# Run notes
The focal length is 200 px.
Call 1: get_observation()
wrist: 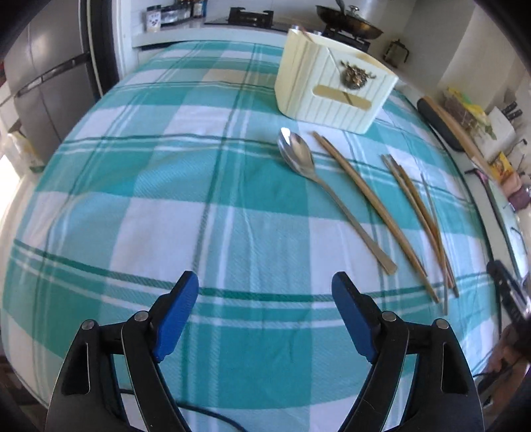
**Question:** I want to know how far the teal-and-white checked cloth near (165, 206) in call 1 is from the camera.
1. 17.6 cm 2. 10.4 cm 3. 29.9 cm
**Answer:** 1.

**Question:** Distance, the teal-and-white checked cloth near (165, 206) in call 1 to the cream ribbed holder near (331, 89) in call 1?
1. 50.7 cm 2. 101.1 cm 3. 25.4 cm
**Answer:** 3.

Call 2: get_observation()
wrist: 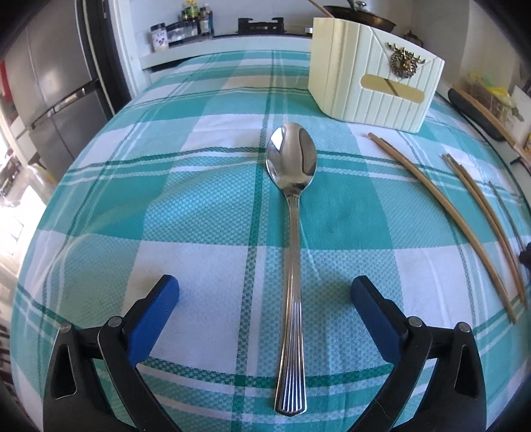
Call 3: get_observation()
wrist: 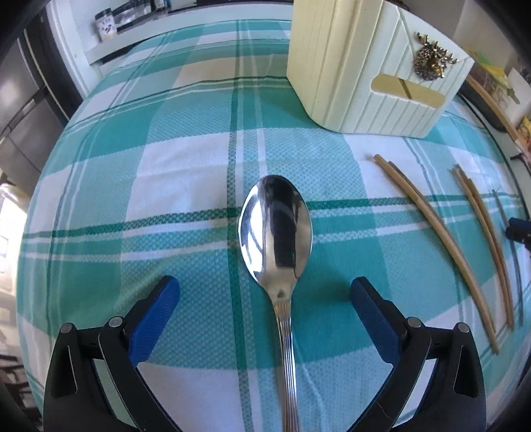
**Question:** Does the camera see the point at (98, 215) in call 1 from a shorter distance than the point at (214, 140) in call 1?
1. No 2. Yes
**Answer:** 2.

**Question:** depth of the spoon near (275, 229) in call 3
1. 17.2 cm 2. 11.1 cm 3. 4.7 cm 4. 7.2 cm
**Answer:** 2.

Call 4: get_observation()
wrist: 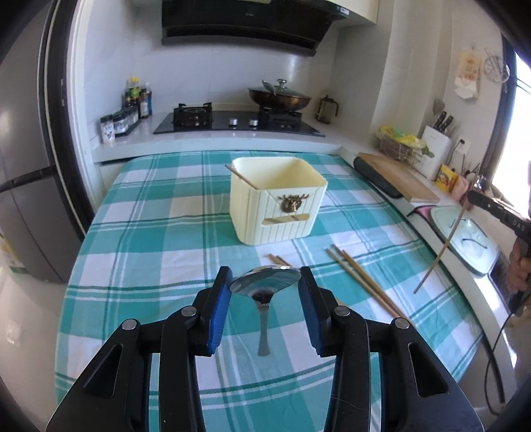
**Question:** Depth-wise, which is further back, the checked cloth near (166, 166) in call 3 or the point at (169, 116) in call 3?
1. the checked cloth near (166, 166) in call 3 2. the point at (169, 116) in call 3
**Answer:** 2.

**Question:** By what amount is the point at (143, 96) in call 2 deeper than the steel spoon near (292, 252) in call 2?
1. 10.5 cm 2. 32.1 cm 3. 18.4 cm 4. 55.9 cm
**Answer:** 3.

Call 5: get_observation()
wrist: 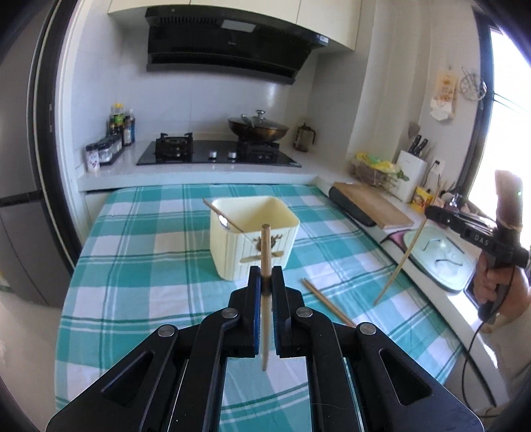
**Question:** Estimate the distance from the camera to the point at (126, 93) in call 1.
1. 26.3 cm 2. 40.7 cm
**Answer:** 1.

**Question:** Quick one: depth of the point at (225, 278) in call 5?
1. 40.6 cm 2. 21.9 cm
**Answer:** 1.

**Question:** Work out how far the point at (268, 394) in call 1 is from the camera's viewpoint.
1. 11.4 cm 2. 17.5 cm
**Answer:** 1.

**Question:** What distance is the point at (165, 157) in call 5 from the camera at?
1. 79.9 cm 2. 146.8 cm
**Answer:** 1.

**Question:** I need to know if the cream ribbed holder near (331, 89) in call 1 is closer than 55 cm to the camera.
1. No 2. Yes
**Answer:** 2.

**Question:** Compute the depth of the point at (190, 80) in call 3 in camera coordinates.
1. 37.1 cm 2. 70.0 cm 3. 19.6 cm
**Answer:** 3.

